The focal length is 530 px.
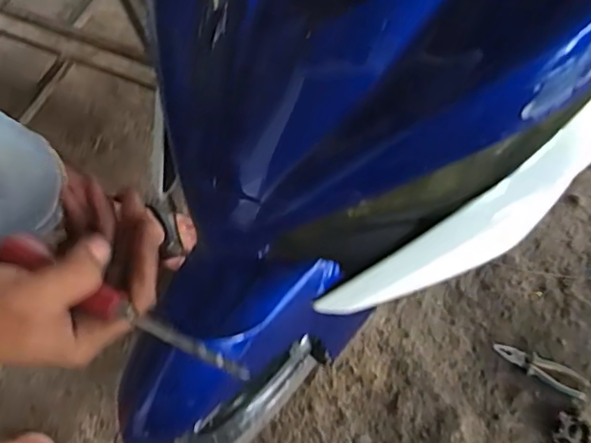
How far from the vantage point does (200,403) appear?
0.604m

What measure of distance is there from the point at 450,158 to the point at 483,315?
2.541 ft

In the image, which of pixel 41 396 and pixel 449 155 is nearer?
pixel 449 155

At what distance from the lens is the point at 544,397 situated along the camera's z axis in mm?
932

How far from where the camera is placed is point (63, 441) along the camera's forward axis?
95.4 cm

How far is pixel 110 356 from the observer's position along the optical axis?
1010 mm

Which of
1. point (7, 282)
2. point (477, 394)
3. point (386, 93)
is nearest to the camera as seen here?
point (7, 282)

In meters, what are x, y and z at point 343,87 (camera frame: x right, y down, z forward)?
(0.033, -0.092, 0.364)

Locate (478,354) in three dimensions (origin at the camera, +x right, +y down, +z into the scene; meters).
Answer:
(0.345, 0.251, 0.984)

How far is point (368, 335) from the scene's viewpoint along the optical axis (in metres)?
1.006

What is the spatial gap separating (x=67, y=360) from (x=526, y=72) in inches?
12.56

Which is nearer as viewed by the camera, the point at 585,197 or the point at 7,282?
the point at 7,282

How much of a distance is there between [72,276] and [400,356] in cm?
78.5

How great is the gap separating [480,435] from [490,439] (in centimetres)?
1.8

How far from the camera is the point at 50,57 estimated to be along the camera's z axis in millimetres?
1308

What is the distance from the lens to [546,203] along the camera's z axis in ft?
1.390

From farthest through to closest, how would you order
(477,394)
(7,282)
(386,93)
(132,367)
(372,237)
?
1. (477,394)
2. (132,367)
3. (372,237)
4. (386,93)
5. (7,282)

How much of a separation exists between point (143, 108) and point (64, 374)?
0.599m

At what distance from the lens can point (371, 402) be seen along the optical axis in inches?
37.99

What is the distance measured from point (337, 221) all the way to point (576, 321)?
31.93 inches

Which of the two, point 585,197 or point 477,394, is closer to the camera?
point 477,394

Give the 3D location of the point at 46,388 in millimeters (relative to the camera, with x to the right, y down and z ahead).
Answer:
(-463, 311, 1006)

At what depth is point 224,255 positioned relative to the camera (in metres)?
0.516
